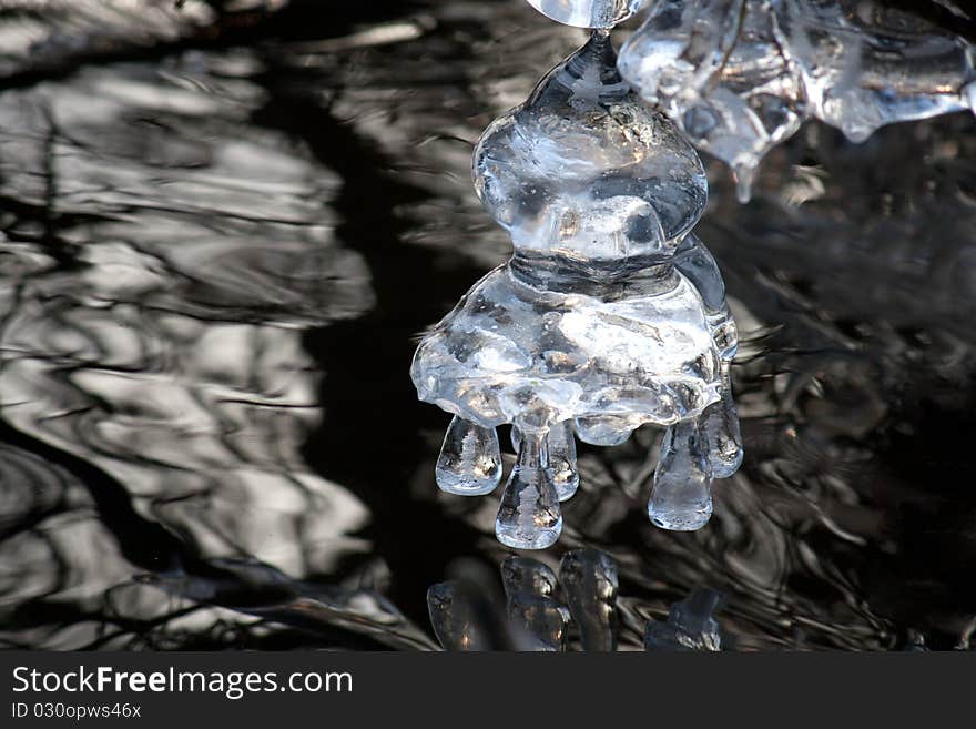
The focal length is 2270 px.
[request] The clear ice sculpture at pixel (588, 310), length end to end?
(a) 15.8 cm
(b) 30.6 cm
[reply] a
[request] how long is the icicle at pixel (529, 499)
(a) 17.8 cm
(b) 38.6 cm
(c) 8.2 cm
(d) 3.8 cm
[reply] d
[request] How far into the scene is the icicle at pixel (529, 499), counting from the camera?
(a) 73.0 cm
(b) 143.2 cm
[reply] a
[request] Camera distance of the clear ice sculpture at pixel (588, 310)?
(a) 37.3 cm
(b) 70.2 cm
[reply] b
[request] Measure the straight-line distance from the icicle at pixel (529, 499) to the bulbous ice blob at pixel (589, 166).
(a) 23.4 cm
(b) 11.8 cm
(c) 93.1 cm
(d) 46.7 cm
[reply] b
